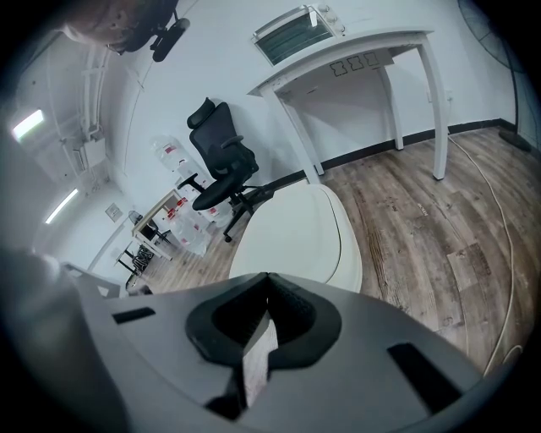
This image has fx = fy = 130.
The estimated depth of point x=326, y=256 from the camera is 0.149 m.
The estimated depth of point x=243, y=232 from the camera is 1.064 m.
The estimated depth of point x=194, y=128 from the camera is 0.978 m.
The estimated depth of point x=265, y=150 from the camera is 1.119 m.
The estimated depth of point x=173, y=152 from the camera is 1.187 m.
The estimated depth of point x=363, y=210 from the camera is 0.591 m.
